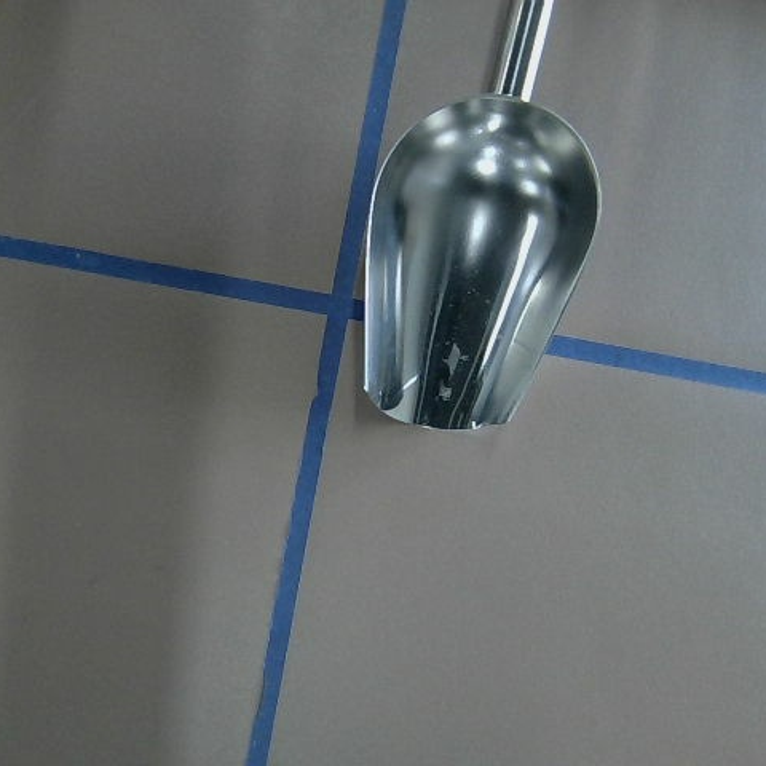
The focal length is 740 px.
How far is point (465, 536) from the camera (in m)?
0.357
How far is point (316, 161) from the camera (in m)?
0.351
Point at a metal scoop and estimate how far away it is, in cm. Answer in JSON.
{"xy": [482, 256], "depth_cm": 32.2}
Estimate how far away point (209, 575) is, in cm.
35.5
